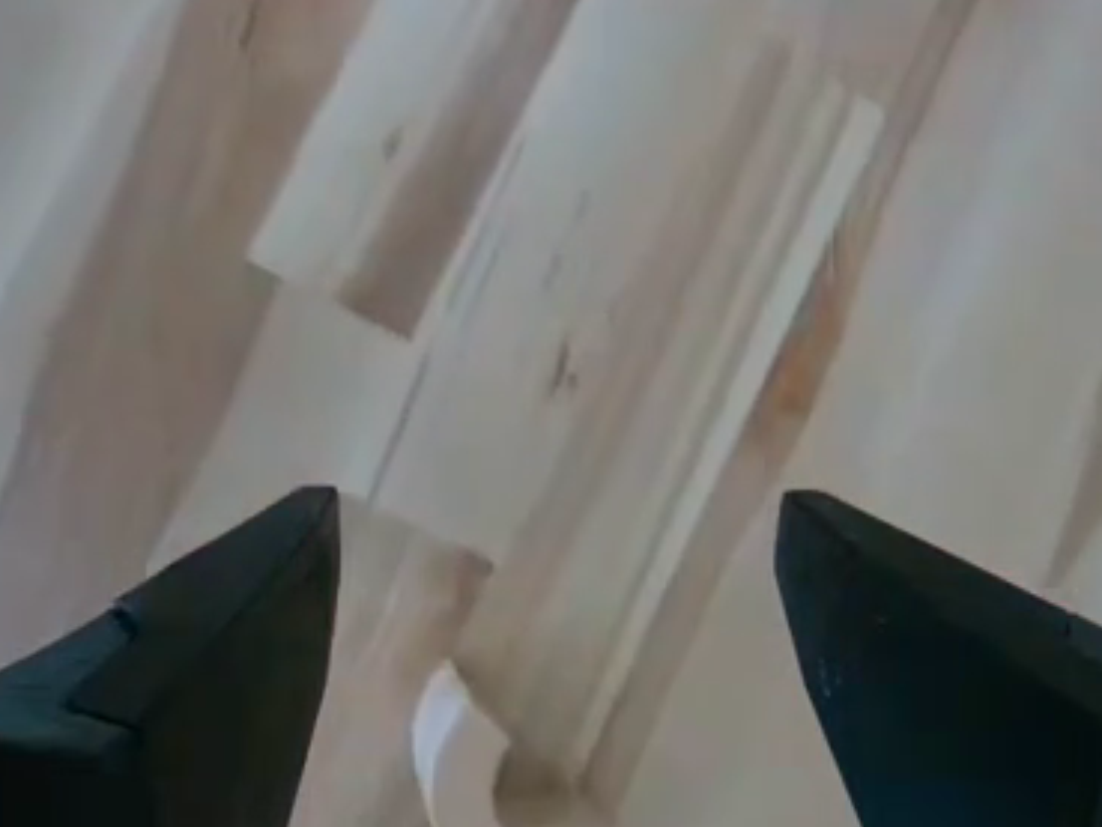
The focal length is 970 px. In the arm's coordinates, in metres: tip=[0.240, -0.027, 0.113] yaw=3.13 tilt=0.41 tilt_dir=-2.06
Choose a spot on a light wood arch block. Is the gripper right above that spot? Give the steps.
Light wood arch block: at (458, 750)
Where the gripper would land: (427, 454)
Offset right in the picture ≈ 0.004 m
Offset up in the picture ≈ -0.064 m
Picture right, in the arm's axes = (cos(yaw), sin(yaw)) = (cos(3.13), sin(3.13)) = (-1.000, 0.012)
Picture up, in the arm's axes = (-sin(yaw), cos(yaw)) = (-0.012, -1.000)
Move = offset right × picture right + offset up × picture up = 0.004 × (-1.000, 0.012) + (-0.064) × (-0.012, -1.000) = (-0.003, 0.064) m
Target = tip + move = (0.240, -0.027) + (-0.003, 0.064) = (0.237, 0.037) m
Length of the move = √((-0.003)² + 0.064²) = 0.064 m
Lined up (within 0.02 m)? 0.064 ≥ 0.02, so no
